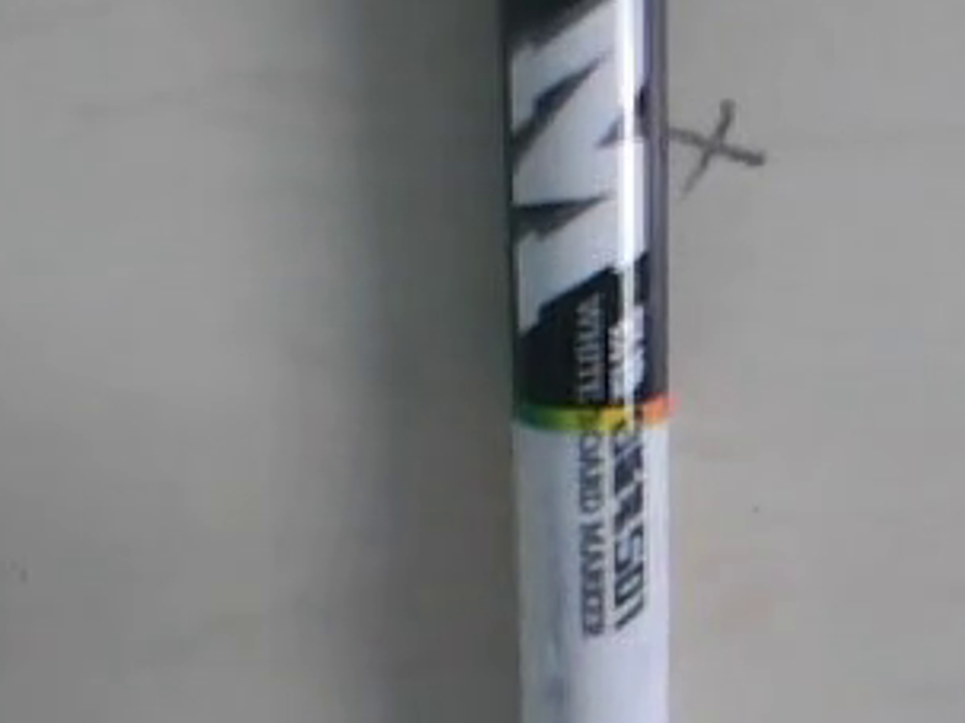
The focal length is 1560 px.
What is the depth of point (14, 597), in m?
0.163
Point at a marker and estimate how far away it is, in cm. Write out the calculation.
Location: (597, 508)
Edges: (514, 454), (667, 451)
Apparent size = √((667 − 514)² + (454 − 451)²) = 153 px
True size ≈ 1.4 cm
Depth = focal length × true size ÷ apparent size = 1560 × 1.4 ÷ 153 = 14.3 cm
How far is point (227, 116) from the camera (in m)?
0.147
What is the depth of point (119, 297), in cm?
15.2
